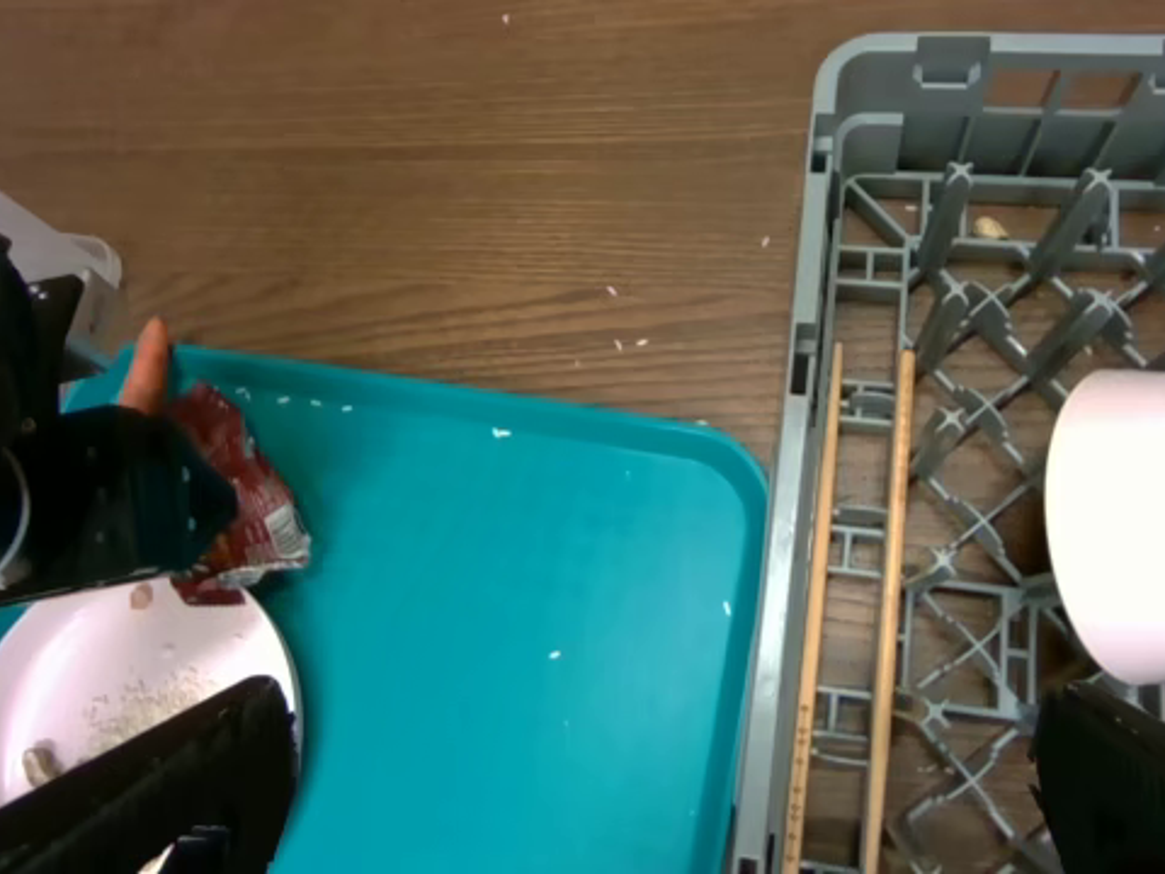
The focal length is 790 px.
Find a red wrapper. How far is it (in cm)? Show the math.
Location: (265, 542)
Opposite edges: (234, 407), (242, 587)
Span in pixels = √((242 - 234)² + (587 - 407)²) = 180 px
Real span ≈ 9.0 cm
Distance = focal length × real span / span in pixels = 790 × 9.0 / 180 = 39.5 cm
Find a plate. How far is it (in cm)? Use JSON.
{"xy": [115, 656], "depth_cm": 41.3}
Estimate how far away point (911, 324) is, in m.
0.40
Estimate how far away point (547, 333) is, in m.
0.43
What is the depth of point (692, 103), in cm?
46.1
